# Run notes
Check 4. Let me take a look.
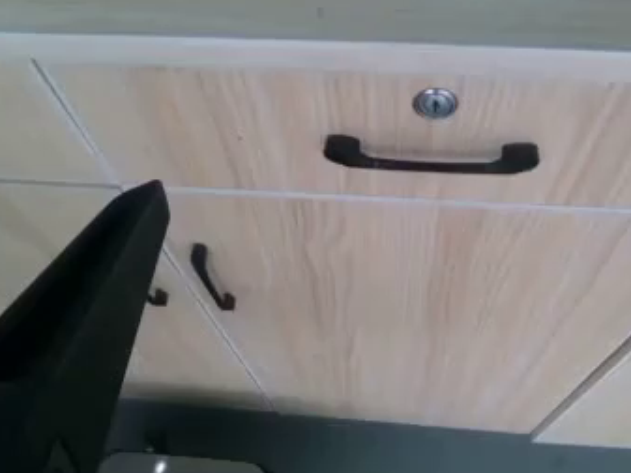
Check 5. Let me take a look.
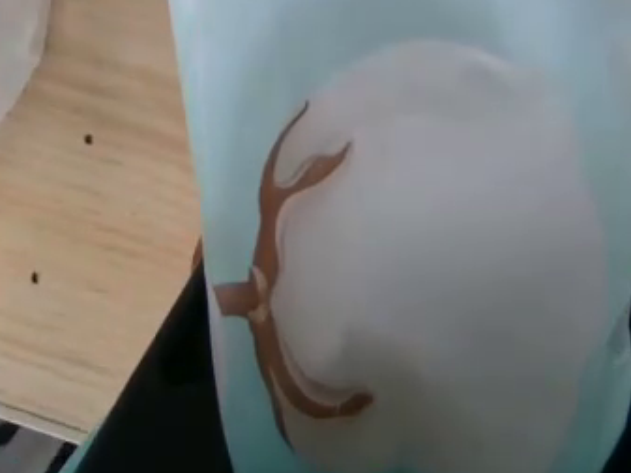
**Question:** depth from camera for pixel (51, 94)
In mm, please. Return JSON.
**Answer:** {"estimate_mm": 246}

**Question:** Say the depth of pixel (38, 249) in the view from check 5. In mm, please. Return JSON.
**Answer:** {"estimate_mm": 239}

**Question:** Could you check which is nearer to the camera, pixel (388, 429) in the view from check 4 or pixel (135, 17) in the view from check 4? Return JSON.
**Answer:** {"estimate": "pixel (135, 17) in the view from check 4"}

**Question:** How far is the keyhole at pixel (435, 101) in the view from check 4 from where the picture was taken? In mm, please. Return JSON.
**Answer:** {"estimate_mm": 323}

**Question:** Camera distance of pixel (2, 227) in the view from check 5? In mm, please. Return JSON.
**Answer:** {"estimate_mm": 241}

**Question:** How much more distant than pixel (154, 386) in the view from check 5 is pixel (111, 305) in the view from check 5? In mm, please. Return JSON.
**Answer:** {"estimate_mm": 152}

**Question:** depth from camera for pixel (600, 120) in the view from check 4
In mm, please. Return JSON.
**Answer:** {"estimate_mm": 320}

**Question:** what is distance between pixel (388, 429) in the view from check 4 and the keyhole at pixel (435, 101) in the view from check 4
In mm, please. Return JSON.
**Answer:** {"estimate_mm": 874}

